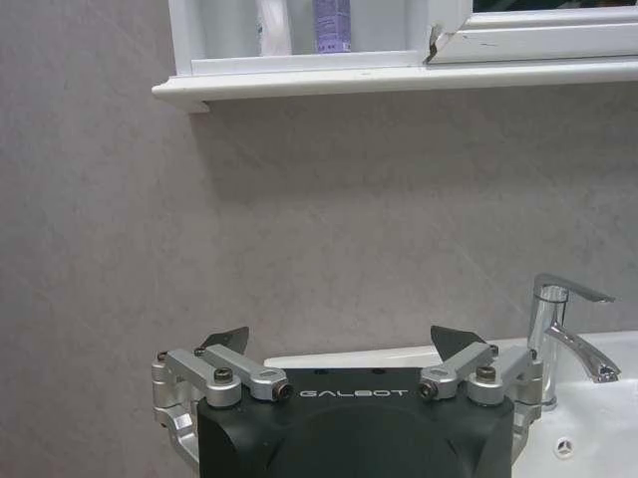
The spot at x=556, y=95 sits 48.5 cm from the camera.
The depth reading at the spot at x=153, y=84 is 45.8 cm.
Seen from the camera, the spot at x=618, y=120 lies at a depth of 49.7 cm.
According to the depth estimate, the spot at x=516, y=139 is 49.4 cm from the camera.
